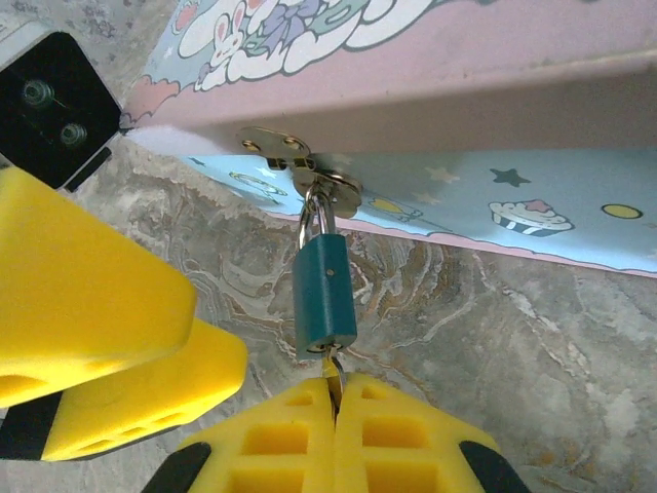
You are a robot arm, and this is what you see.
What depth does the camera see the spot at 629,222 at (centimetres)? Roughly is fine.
7 centimetres from the camera.

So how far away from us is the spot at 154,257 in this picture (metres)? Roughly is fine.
About 0.08 metres.

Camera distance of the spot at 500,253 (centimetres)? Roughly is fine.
It's 12 centimetres away.

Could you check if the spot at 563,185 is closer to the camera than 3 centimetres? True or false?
false

